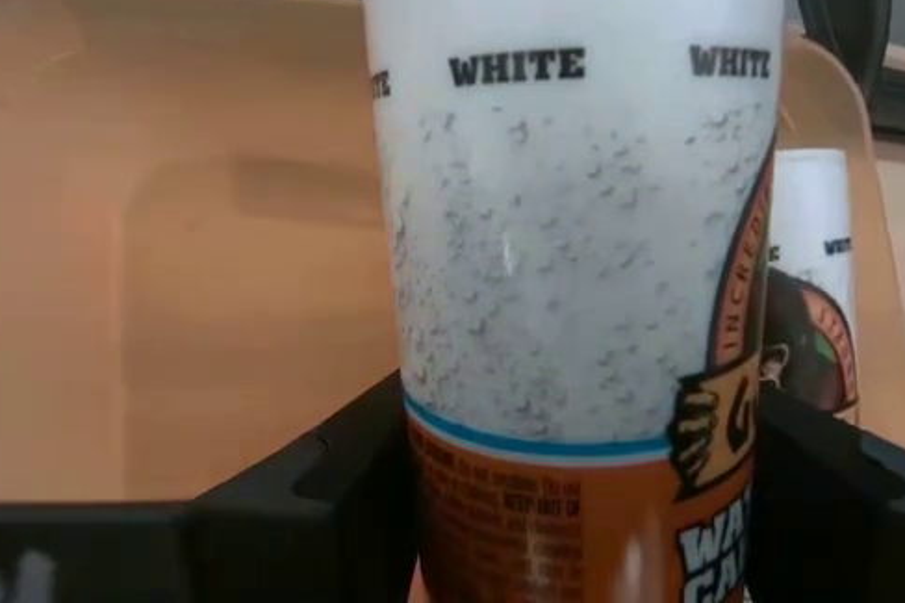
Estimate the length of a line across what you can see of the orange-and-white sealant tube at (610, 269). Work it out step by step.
Physical span ~ 4.4 cm
Endpoints: (392, 269), (764, 269)
Apparent span = 764 - 392 = 372 px
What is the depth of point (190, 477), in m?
0.149
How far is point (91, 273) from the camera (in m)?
0.150
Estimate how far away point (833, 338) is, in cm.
11.3
